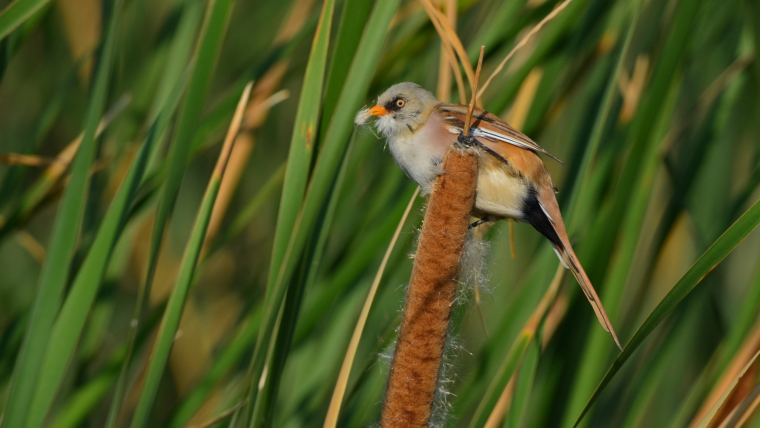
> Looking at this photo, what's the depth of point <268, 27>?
I'd estimate 0.603 m.
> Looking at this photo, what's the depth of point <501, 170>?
I'd estimate 0.412 m.
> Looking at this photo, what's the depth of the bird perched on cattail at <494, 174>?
I'd estimate 0.410 m.
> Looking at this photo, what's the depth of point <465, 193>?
I'd estimate 0.333 m.
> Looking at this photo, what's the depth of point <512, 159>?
I'd estimate 0.416 m.
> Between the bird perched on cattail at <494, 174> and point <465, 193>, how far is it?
0.081 m or so.
